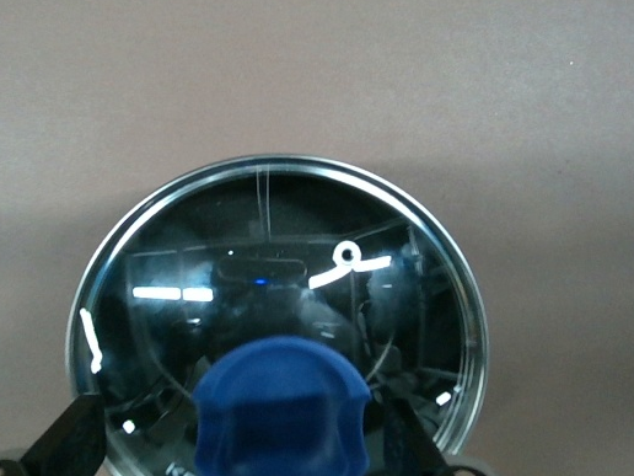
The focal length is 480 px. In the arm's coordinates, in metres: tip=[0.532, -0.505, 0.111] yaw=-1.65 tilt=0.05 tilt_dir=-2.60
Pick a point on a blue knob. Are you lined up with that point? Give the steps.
Blue knob: pixel (280, 402)
Where the gripper would land: (245, 425)
Gap right in the picture ≈ 0.012 m
Gap up in the picture ≈ 0.014 m
Picture right, in the arm's axes = (cos(yaw), sin(yaw)) = (cos(-1.65), sin(-1.65)) = (-0.079, -0.997)
Picture up, in the arm's axes = (-sin(yaw), cos(yaw)) = (0.997, -0.079)
Move = gap right × picture right + gap up × picture up = 0.012 × (-0.079, -0.997) + 0.014 × (0.997, -0.079) = (0.013, -0.013) m
Goal = tip + move = (0.532, -0.505) + (0.013, -0.013) = (0.545, -0.518) m
Length of the move = √(0.013² + (-0.013)²) = 0.018 m
Lined up (within 0.02 m)? 0.018 < 0.02, so yes
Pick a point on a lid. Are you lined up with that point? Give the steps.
Lid: pixel (259, 249)
Where the gripper would land: (245, 425)
Gap right in the picture ≈ 0.007 m
Gap up in the picture ≈ 0.055 m
Picture right, in the arm's axes = (cos(yaw), sin(yaw)) = (cos(-1.65), sin(-1.65)) = (-0.079, -0.997)
Picture up, in the arm's axes = (-sin(yaw), cos(yaw)) = (0.997, -0.079)
Move = gap right × picture right + gap up × picture up = 0.007 × (-0.079, -0.997) + 0.055 × (0.997, -0.079) = (0.054, -0.011) m
Goal = tip + move = (0.532, -0.505) + (0.054, -0.011) = (0.586, -0.516) m
Length of the move = √(0.054² + (-0.011)²) = 0.055 m
Lined up (within 0.02 m)? 0.055 ≥ 0.02, so no
